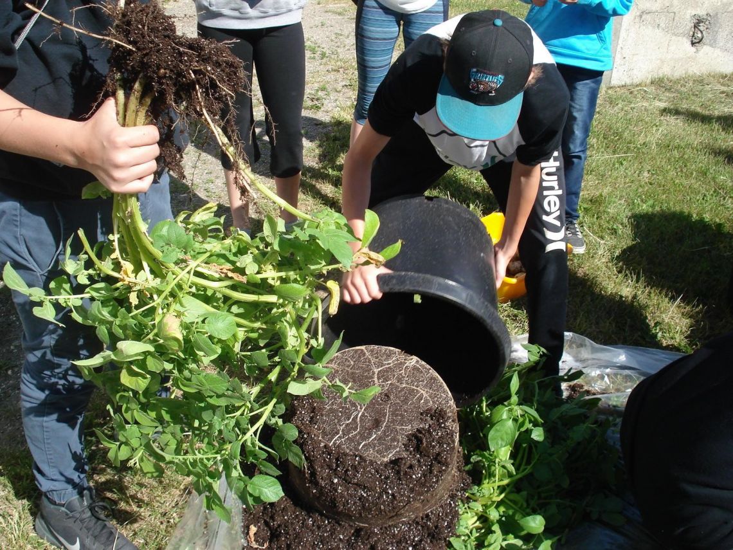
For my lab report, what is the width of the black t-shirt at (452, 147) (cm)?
41.0 cm.
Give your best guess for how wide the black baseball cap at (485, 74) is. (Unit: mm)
164 mm.
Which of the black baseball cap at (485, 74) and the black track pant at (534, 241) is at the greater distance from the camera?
The black track pant.
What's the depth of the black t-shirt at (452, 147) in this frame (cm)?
207.7 cm.
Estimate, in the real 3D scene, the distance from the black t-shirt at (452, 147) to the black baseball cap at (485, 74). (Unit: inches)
11.6 in.
